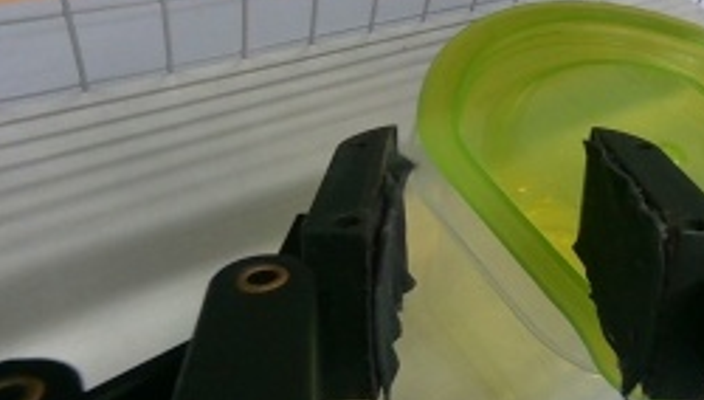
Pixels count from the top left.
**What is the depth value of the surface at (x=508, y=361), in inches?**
6.1 inches

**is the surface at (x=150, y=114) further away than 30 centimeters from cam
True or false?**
false

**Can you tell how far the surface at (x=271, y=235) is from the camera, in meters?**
0.171 meters

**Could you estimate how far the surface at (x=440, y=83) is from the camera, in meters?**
0.115 meters

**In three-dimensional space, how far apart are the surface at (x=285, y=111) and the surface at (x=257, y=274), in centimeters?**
13.9 centimeters

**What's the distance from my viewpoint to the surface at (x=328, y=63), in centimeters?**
22.2 centimeters

